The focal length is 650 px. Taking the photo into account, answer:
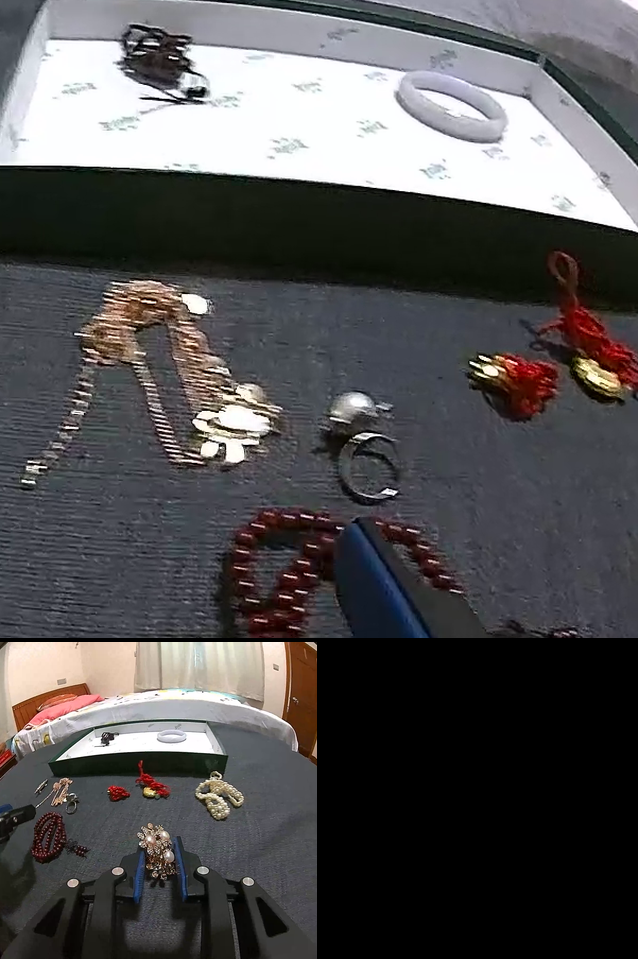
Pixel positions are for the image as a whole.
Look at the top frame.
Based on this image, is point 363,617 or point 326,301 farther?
point 326,301

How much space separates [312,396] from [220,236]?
6.1 cm

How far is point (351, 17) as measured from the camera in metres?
0.371

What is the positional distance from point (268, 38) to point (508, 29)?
344 millimetres

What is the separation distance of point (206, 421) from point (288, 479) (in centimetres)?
2.7

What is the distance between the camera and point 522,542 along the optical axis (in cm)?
17.3

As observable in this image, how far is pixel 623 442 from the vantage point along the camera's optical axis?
0.700 feet

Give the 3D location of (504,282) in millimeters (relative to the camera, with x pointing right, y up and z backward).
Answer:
(75, 15, -256)

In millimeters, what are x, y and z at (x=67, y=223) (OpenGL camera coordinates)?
(-78, 31, -194)

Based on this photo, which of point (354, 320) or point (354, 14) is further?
point (354, 14)

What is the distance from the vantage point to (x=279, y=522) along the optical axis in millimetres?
154

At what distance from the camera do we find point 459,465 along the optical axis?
0.610 feet

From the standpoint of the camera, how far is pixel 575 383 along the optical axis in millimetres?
228

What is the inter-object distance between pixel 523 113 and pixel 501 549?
317 millimetres

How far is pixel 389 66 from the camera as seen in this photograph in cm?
39.4

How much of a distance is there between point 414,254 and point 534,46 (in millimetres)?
491

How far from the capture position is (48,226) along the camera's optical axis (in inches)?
7.59

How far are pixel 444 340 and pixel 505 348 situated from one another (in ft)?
0.084

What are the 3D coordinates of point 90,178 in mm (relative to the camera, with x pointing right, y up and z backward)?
(-66, 43, -184)

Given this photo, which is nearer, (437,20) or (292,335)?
(292,335)

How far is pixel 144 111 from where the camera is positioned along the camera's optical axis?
0.936 ft

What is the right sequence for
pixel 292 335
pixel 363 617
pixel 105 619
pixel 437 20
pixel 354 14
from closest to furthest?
1. pixel 363 617
2. pixel 105 619
3. pixel 292 335
4. pixel 354 14
5. pixel 437 20

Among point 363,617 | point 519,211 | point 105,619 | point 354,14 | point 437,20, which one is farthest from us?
point 437,20
